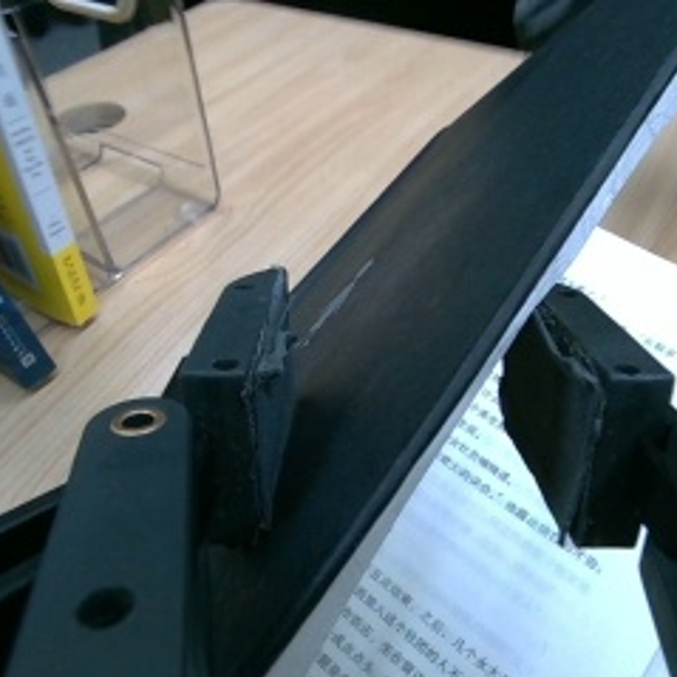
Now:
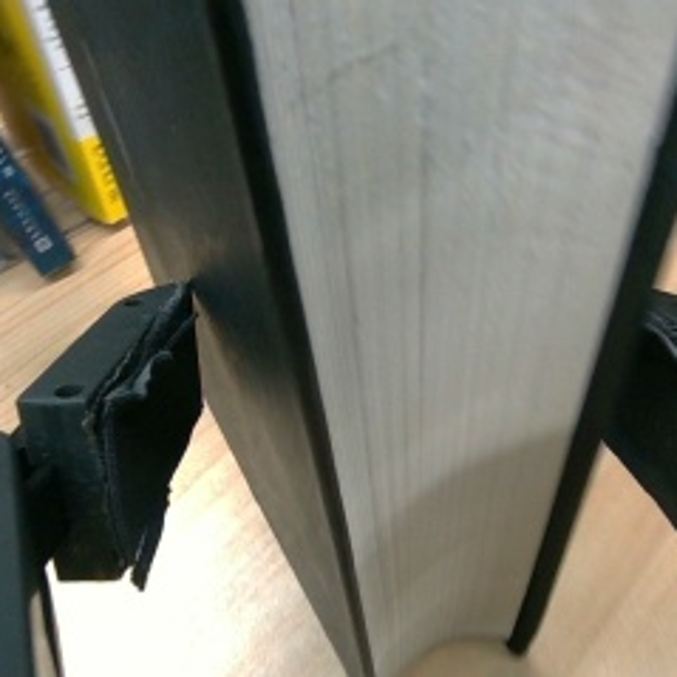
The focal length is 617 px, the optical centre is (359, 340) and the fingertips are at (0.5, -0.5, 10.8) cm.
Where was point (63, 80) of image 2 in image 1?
[38, 203]
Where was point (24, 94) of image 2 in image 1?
out of view
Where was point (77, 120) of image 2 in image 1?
[50, 236]
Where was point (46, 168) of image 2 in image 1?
[9, 281]
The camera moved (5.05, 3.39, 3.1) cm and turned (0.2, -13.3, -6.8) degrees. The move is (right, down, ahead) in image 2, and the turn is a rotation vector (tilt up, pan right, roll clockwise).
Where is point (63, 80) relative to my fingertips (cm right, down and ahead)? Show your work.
Match in image 1: (38, 203)
Lens distortion: small
Without the rotation = (38, 203) rotated by (-0.2, 13.3, 6.8) degrees = (219, 191)
Parallax in x = 219 − 63 = 156 px
Pixels from centre = 219 − 359 = -140 px
Depth = (focal length × move right − pixels from centre × move ahead) / parallax = (617 × 5.05 − (-140) × 3.1) / 156 = (3115.85 − (-434)) / 156 = 3549.85 / 156 = 22.8 cm
Right of the camera = (x − centre x) × depth / focal length = (63 − 359) × 22.8 / 617 = -10.9 cm
Down from the camera = (y − centre y) × depth / focal length = (80 − 340) × 22.8 / 617 = -9.6 cm
From the fingertips = (right, down, depth) − fingertips = (-10.9, -9.6, 22.8) − (0.5, -0.5, 10.8) = (-11.4, -9.1, 12.0) cm
Would closing now pinch that exact spot? no
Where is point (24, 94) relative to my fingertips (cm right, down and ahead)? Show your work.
Match in image 1: out of view, so can't triangulate
Depth by eye ≈ 25.7 cm
Right of the camera ≈ -14.1 cm
Down from the camera ≈ -10.3 cm
From the fingertips = (right, down, depth) − fingertips = (-14.1, -10.3, 25.7) − (0.5, -0.5, 10.8) = (-14.6, -9.8, 14.9) cm
Would closing now pinch that exact spot? no
